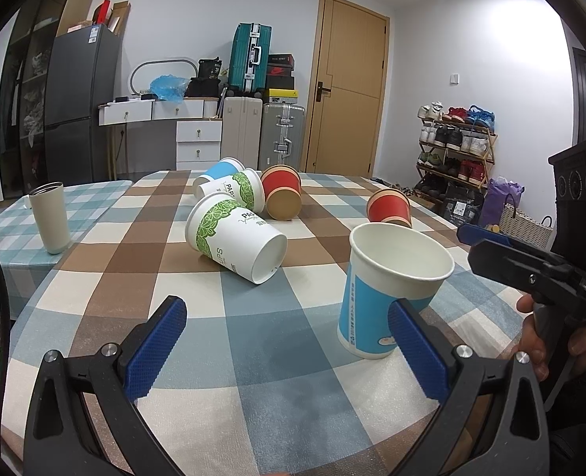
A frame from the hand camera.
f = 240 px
Query: Out of the point at <264, 303> and the point at <452, 128>, which is closer in?
Result: Should be the point at <264, 303>.
Query: Out of the point at <475, 219> and the point at <494, 259>, which is closer in?
Result: Should be the point at <494, 259>.
Query: Out of the point at <361, 305> and the point at <255, 84>, which is closer in?
Result: Should be the point at <361, 305>.
Query: How far are the point at <361, 305> and the point at <255, 84> from each other (metres)?
Result: Looks like 1.91 metres.
Query: Estimate the camera's range to the point at <194, 128>. (Unit: metres)
Result: The point at <194, 128> sits about 1.54 metres away.
Query: need distance the point at <494, 259> to the point at <194, 128>
(Unit: metres)
Result: Just about 1.86 metres.
Query: How far is the point at <475, 219> from the point at <264, 303> (metres)?
Result: Approximately 1.71 metres.
